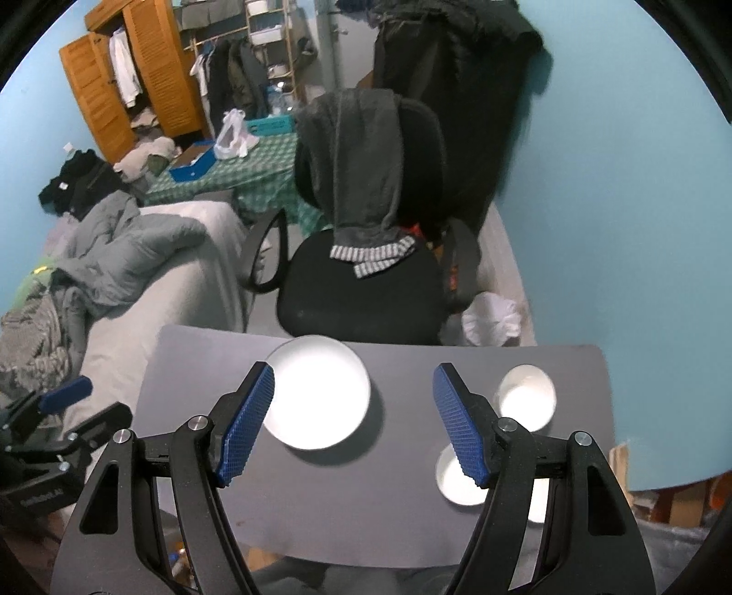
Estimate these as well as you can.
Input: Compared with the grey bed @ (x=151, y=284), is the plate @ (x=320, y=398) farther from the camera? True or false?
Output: false
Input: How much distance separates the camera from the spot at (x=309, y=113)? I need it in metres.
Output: 0.623 metres
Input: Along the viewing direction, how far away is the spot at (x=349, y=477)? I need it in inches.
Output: 14.0 inches
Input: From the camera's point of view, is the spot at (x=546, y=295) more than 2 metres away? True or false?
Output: false
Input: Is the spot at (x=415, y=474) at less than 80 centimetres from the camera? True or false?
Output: true
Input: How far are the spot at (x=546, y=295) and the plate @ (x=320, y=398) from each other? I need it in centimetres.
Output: 67.1 centimetres
